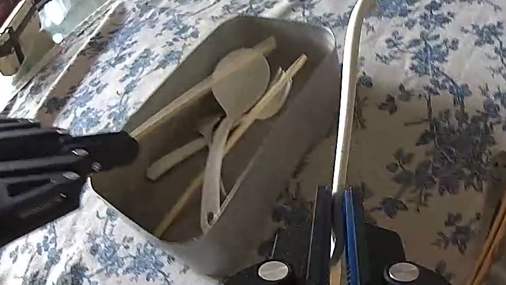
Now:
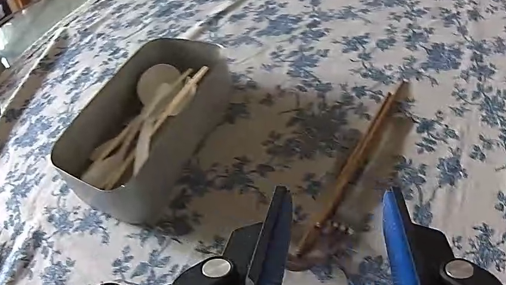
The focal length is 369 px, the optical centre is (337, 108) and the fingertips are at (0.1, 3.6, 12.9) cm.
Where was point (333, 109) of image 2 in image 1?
[476, 122]
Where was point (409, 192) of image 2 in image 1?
out of view
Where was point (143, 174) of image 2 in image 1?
[226, 212]
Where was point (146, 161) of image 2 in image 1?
[229, 191]
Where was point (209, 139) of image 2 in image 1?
[313, 157]
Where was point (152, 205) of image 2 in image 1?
[234, 249]
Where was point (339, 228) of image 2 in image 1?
out of view
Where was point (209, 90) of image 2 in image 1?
[311, 86]
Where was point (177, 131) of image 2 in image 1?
[272, 144]
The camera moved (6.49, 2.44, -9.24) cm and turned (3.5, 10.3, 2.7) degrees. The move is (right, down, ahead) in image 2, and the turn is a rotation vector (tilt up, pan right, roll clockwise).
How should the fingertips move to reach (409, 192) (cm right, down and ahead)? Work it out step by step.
In image 1: out of view, so can't triangulate
Estimated depth ≈ 31.5 cm
Right of the camera ≈ 6.3 cm
Down from the camera ≈ 7.4 cm
From the fingertips = (right, down, depth) - fingertips = (6.3, 7.4, 31.5) - (0.1, 3.6, 12.9) = (6.2, 3.8, 18.6) cm
Between the fingers? no
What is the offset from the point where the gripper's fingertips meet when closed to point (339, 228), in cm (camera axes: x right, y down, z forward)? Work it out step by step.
In image 1: out of view, so can't triangulate
Estimated depth ≈ 29.0 cm
Right of the camera ≈ 0.1 cm
Down from the camera ≈ 9.8 cm
From the fingertips = (right, down, depth) - fingertips = (0.1, 9.8, 29.0) - (0.1, 3.6, 12.9) = (0.0, 6.2, 16.1) cm
Between the fingers? no
